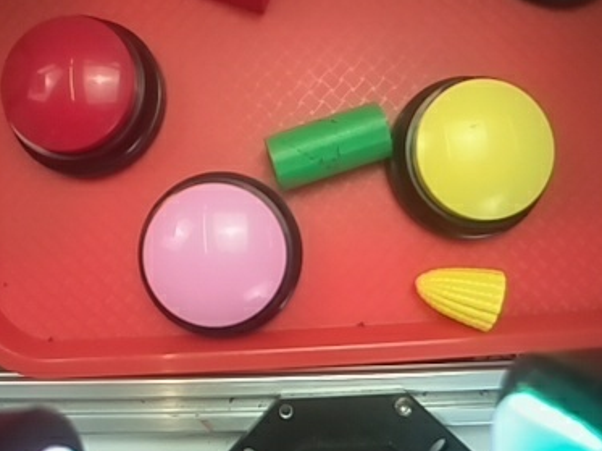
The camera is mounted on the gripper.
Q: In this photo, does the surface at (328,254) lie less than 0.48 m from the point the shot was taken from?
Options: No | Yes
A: Yes
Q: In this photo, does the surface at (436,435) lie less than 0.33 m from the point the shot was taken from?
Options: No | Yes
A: Yes
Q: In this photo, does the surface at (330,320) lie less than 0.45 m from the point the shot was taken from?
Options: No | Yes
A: Yes
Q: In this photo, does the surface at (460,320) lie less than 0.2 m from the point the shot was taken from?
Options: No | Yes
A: No
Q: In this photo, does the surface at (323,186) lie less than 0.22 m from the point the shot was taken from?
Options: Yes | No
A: No
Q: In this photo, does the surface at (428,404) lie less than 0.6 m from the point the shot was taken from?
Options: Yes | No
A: Yes
